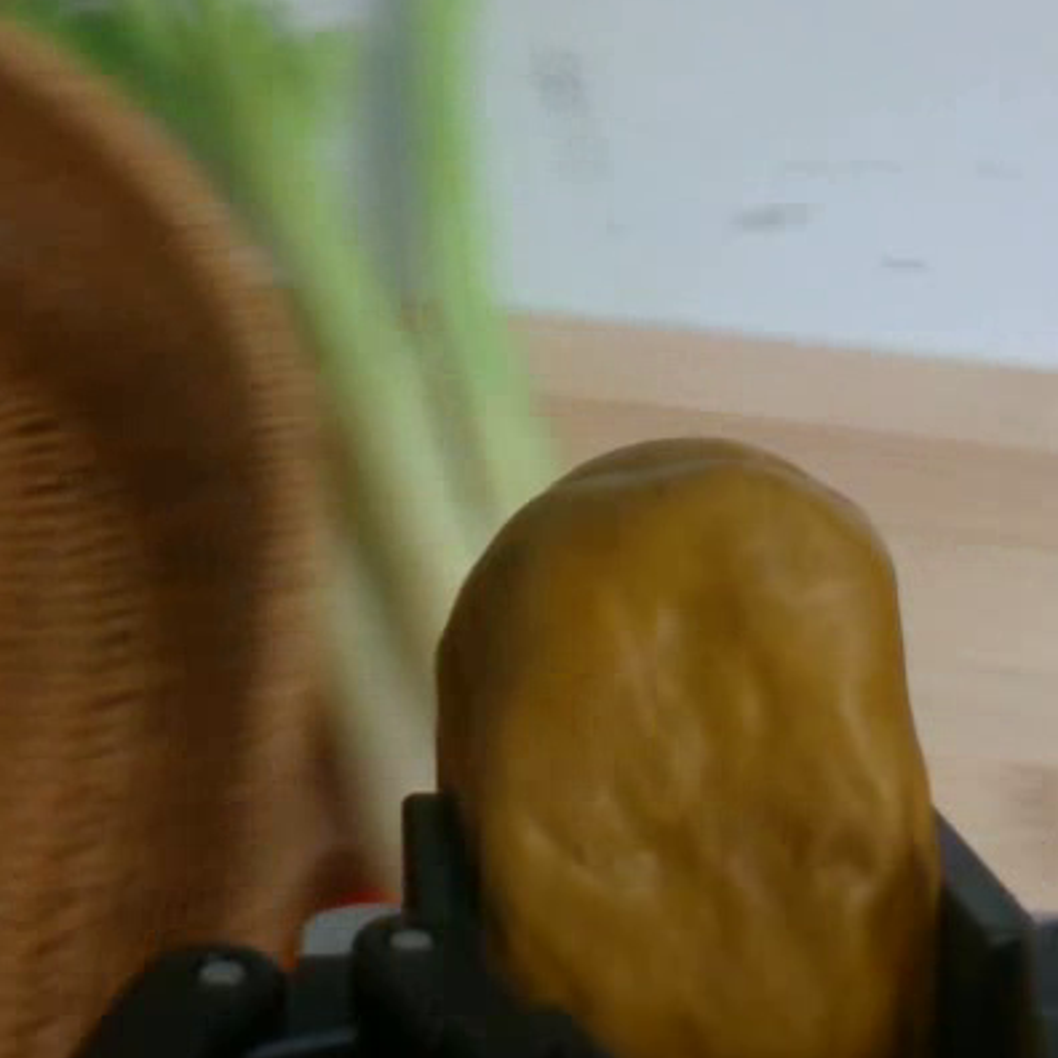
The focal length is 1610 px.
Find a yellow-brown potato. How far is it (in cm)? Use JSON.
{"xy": [687, 776], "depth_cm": 14.5}
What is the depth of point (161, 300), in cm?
33.7
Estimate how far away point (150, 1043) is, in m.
0.121
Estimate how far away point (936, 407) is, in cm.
39.2
